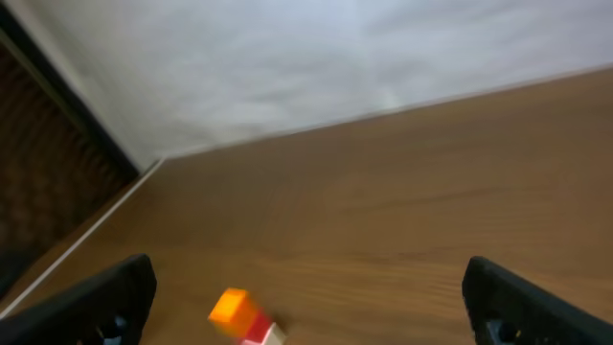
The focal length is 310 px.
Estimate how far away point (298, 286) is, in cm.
37.2
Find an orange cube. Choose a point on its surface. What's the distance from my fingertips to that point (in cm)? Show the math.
Where the fingertips would meet: at (305, 272), depth ≈ 9.9 cm
Orange cube: at (235, 311), depth ≈ 28.0 cm
Forward = object depth - fingertip depth = 28.0 - 9.9 = 18.1 cm
Right of the fingertips ≈ -6.3 cm
Down from the fingertips ≈ 9.2 cm
Total distance = √(forward² + right² + down²) = √(18.1² + (-6.3)² + 9.2²) = 21.3 cm
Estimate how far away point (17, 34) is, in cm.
91.6
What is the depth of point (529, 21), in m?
0.474
